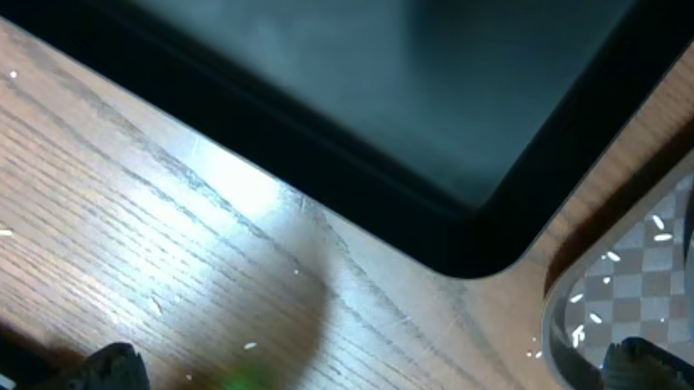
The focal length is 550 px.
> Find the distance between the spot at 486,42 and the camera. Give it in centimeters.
21.1
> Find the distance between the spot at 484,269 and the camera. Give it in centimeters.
20.8
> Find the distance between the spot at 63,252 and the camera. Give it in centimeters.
26.8
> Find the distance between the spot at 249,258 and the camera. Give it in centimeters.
25.9
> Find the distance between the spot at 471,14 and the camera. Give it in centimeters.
20.8
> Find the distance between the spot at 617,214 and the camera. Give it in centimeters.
23.2
